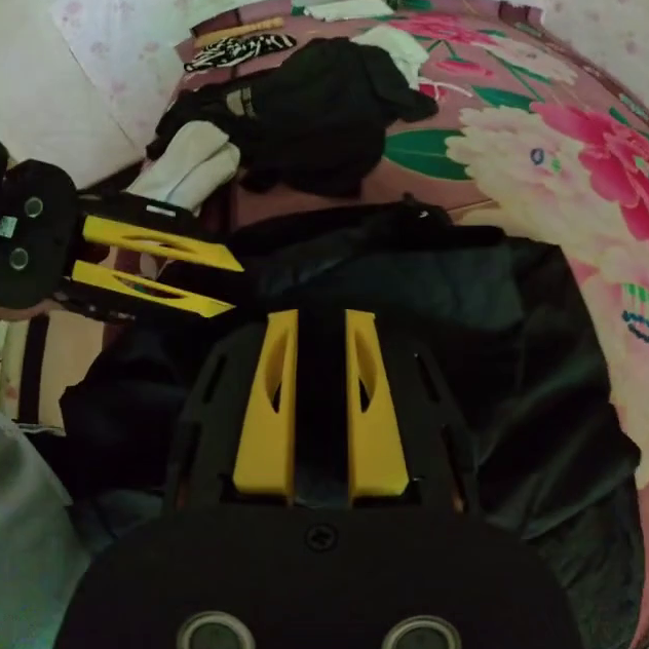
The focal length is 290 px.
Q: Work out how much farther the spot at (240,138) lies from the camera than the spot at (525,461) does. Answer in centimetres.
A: It's 18.6 centimetres farther away.
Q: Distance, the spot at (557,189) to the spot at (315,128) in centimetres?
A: Roughly 36.2 centimetres in a straight line.
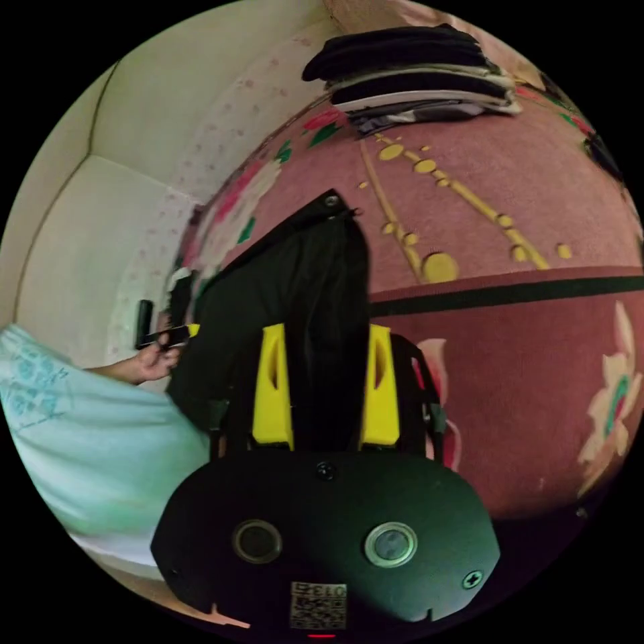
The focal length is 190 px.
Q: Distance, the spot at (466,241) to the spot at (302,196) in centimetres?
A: Roughly 34.7 centimetres in a straight line.
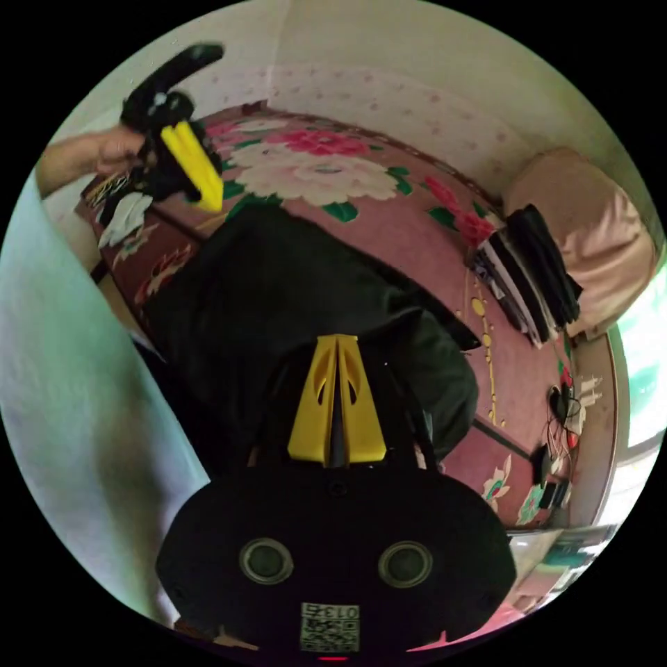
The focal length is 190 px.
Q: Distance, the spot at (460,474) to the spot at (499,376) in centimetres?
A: Roughly 25.1 centimetres in a straight line.
